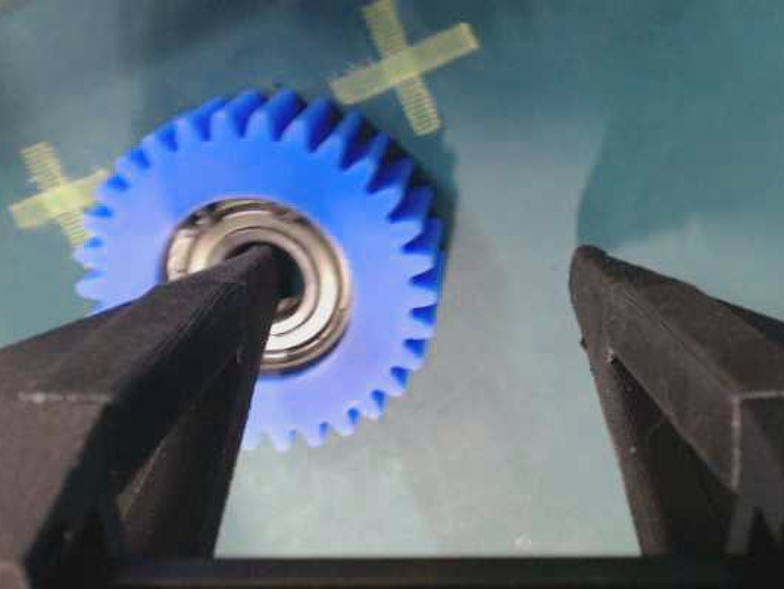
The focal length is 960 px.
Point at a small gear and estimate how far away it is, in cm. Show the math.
Position in the image: (244, 170)
Endpoints: (149, 136), (406, 376)
Size in the image = sqrt((406 - 149)**2 + (376 - 136)**2) = 352 px
Physical size ~ 5.9 cm
Depth = focal length * physical size / size in the image = 960 * 5.9 / 352 = 16.1 cm
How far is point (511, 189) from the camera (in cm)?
16.8
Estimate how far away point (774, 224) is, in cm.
16.5
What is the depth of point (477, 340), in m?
0.18
